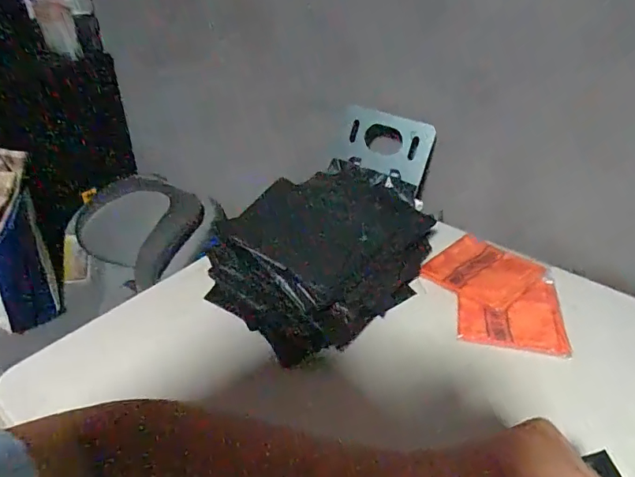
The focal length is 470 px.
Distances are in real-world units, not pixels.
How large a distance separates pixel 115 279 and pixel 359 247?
0.861 metres

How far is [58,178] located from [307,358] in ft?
2.607

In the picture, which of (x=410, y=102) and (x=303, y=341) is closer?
(x=303, y=341)

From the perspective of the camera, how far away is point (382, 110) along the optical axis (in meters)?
0.680

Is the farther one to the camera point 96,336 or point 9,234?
point 9,234

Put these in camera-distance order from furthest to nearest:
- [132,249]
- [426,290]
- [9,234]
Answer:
[132,249] → [9,234] → [426,290]

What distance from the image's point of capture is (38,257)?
3.617 ft

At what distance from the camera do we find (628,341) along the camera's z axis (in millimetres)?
537

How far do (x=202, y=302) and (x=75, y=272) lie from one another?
827 mm

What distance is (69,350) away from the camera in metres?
0.563

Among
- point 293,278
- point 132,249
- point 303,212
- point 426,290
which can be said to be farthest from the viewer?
point 132,249

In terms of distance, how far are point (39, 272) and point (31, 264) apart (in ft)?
0.109

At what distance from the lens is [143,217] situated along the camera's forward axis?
109.8 cm

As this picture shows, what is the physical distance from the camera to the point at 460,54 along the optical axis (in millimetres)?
581

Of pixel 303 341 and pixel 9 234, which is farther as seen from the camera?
pixel 9 234

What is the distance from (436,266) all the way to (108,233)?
843 millimetres

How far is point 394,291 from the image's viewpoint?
0.596 m

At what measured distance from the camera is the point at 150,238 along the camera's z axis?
1.150m

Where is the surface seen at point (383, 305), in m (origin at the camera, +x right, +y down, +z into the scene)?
(0.082, 0.083, 0.577)

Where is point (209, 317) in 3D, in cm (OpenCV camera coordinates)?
(-12.8, 9.4, 55.3)

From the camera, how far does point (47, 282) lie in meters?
1.174

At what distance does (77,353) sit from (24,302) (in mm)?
737

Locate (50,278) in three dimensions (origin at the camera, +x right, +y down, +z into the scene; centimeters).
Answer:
(-67.7, 10.1, 118.4)
